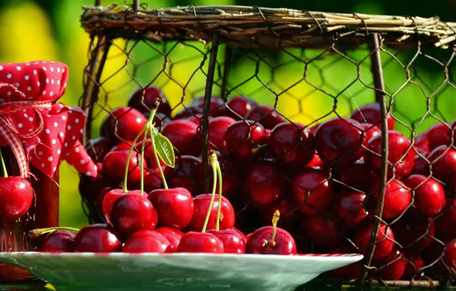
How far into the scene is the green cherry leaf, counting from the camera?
about 529 mm
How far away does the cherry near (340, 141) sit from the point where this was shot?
about 592 mm
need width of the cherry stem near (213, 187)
about 2 mm
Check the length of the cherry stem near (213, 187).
about 37 mm
